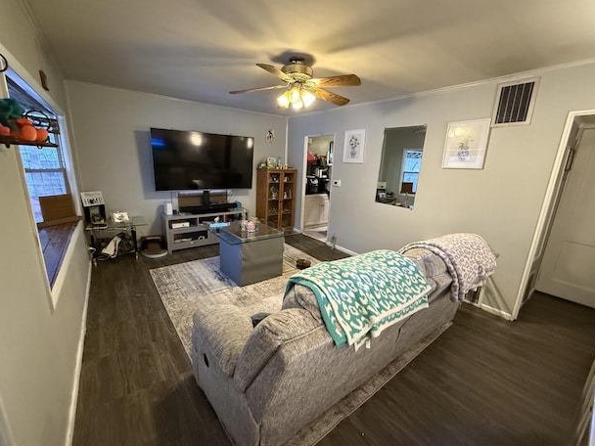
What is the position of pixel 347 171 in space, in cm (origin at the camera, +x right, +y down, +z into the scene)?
(82, -84, 413)

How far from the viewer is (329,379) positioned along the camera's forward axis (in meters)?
1.25

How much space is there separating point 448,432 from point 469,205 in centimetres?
221

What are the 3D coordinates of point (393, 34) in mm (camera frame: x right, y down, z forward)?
(673, -1318, 1778)

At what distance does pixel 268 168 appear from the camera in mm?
4762

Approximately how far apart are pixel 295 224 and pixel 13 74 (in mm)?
4360

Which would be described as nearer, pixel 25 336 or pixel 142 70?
pixel 25 336

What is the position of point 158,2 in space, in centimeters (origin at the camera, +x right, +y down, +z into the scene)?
(-82, -130, 148)

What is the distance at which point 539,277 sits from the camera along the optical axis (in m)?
3.19

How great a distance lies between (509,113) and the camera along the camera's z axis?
2484mm

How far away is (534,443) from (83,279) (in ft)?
12.5

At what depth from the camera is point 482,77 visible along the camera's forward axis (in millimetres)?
2514

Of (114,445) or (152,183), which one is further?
(152,183)

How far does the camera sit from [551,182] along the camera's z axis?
2306 mm

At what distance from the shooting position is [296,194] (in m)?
5.19

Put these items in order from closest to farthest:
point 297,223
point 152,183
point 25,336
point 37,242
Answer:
point 25,336, point 37,242, point 152,183, point 297,223

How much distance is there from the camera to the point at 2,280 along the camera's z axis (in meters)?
0.86

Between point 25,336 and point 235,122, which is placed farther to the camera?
point 235,122

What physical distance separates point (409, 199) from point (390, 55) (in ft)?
10.4

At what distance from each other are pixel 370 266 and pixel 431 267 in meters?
0.61

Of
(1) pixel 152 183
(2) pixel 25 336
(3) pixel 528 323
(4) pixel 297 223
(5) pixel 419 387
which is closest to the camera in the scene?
(2) pixel 25 336

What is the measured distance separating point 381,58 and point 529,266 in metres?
2.46

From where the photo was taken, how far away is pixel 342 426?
1.46 meters
